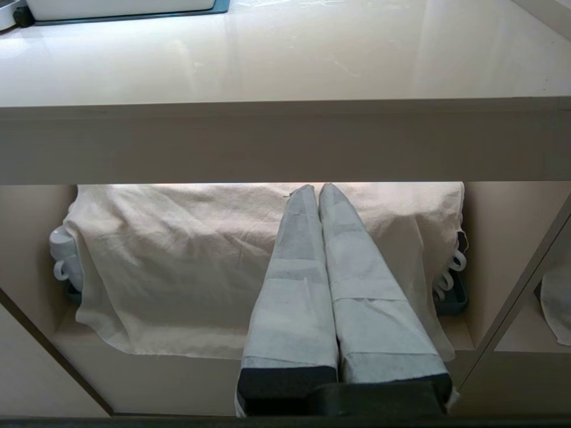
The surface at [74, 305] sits 779 millimetres from the camera.
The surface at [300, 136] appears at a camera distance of 396 millimetres.
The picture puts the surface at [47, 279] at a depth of 723 millimetres.
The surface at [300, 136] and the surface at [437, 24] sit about 277 millimetres from each other.
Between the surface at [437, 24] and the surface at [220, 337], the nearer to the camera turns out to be the surface at [437, 24].
